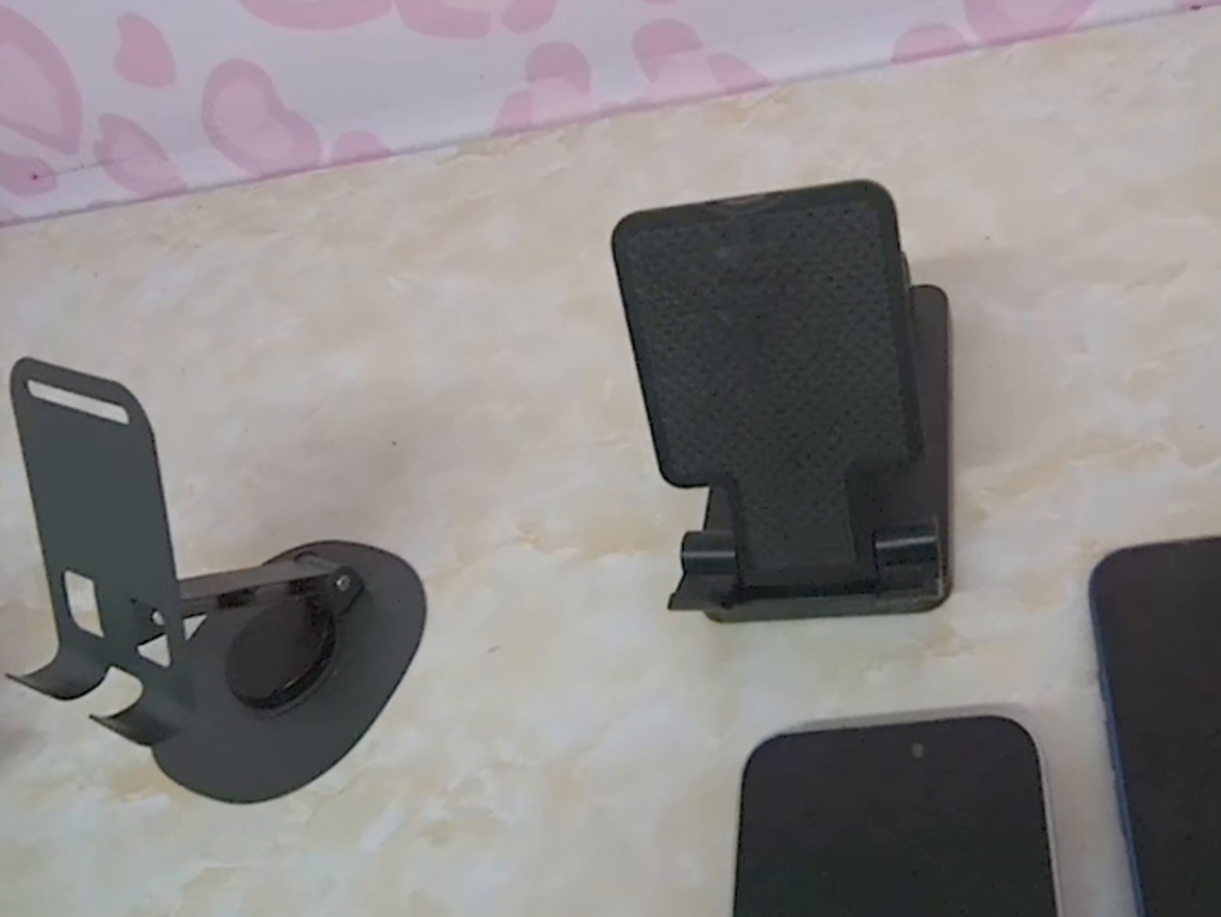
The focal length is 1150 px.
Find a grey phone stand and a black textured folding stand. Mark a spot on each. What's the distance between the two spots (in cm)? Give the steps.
Grey phone stand: pixel (265, 654), depth ≈ 34.0 cm
Black textured folding stand: pixel (789, 332), depth ≈ 27.1 cm
Difference across the image ≈ 17.4 cm
Depth difference = 34.0 − 27.1 = 6.9 cm
Straight-line distance = √(difference across the image² + depth difference²) = √(17.4² + 6.9²) = 18.7 cm
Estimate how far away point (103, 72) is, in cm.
57.0
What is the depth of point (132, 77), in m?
0.570
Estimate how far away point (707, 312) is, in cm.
27.4
